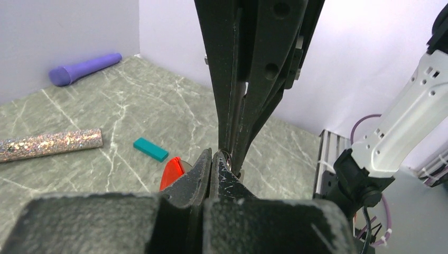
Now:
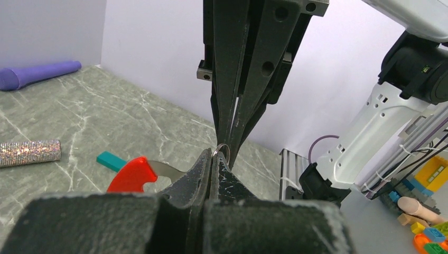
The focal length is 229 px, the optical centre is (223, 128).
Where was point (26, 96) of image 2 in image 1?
[77, 89]
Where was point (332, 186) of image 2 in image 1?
[369, 175]
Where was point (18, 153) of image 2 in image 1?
[69, 141]
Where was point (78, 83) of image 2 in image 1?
[119, 74]
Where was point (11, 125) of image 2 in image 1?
[66, 116]
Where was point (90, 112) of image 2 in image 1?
[129, 101]
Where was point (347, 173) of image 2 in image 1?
[388, 161]
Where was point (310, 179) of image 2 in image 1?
[346, 166]
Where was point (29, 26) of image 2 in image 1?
[73, 26]
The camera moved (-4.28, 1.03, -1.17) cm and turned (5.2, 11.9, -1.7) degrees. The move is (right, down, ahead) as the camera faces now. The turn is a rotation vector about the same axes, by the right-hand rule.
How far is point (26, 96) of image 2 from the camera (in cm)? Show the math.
Match in image 1: (77, 89)
Lens distortion: small
Without the rotation = (77, 89) rotated by (-5.2, -11.9, 1.7) degrees = (3, 99)
Disparity in x = 3 - 26 = -23 px
Pixels from centre = 3 - 223 = -220 px
Depth = (focal length * move right - pixels from centre * move ahead) / disparity = (229 * (-4.28) - (-220) * (-1.17)) / (-23) = (-980.12 - 257.4) / (-23) = -1237.52 / (-23) = 53.8 cm
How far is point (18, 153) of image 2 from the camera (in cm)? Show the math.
Match in image 1: (69, 141)
Lens distortion: small
Without the rotation = (69, 141) rotated by (-5.2, -11.9, 1.7) degrees = (-16, 160)
Disparity in x = -16 - 18 = -34 px
Pixels from centre = -16 - 223 = -239 px
Depth = (focal length * move right - pixels from centre * move ahead) / disparity = (229 * (-4.28) - (-239) * (-1.17)) / (-34) = (-980.12 - 279.63) / (-34) = -1259.75 / (-34) = 37.1 cm
